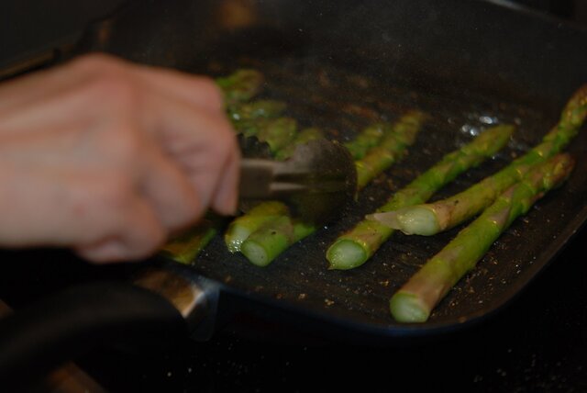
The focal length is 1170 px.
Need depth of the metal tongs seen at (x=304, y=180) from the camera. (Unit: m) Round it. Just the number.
0.54

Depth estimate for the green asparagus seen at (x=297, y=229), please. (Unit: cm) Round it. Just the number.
60

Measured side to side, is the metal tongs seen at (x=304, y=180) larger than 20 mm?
yes

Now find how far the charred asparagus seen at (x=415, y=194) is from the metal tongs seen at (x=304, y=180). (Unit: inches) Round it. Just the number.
5

